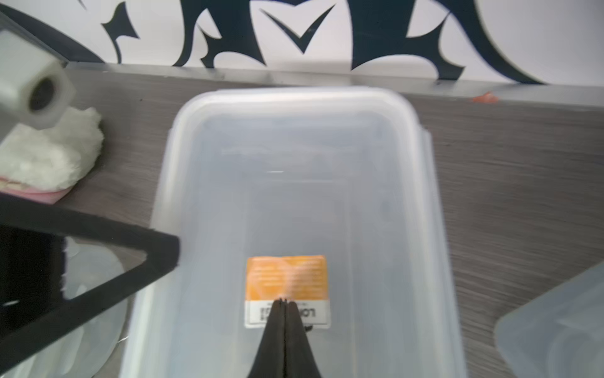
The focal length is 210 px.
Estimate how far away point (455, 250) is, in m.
0.185
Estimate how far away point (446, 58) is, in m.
0.224
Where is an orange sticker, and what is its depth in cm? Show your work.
Position in the image: (288, 277)
Edge pixels: (245, 293), (328, 292)
Size in the image = √((328 − 245)² + (293 − 292)²) = 83 px
Real size ≈ 3.8 cm
Depth = focal length × real size ÷ size in the image = 210 × 3.8 ÷ 83 = 9.6 cm
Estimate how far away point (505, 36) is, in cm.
19.1
